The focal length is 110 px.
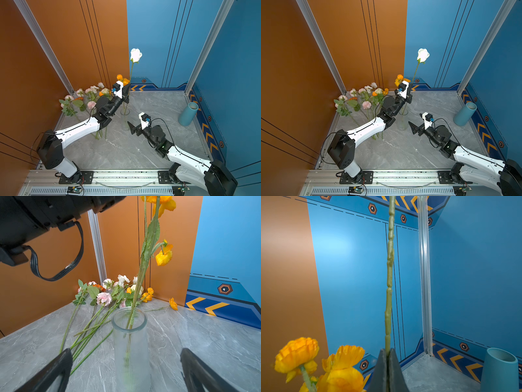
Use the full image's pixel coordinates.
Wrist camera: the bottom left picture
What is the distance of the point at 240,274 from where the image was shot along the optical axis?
0.42m

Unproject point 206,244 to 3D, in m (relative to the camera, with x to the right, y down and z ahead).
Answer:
(0.303, -0.183, 0.443)

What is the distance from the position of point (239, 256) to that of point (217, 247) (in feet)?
0.24

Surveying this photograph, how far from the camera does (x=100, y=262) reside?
2.752 feet

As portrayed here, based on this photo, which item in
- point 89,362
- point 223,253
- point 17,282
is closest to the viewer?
point 89,362

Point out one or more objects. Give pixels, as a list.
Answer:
- glass vase [130,340]

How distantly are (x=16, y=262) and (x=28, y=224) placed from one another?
0.05 meters

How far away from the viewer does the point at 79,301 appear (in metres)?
0.66

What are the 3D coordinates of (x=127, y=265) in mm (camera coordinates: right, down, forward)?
(-23, -179, 722)

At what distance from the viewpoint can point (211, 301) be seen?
0.52m

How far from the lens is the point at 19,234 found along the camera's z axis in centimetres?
9.5

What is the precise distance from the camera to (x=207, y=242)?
1.442ft

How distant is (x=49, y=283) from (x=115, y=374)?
1.899 feet

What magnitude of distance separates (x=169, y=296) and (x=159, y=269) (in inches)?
6.06

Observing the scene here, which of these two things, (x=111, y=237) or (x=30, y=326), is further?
(x=111, y=237)

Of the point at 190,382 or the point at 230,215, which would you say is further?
the point at 230,215

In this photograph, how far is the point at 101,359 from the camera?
1.165 ft

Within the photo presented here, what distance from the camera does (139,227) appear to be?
22.50 inches
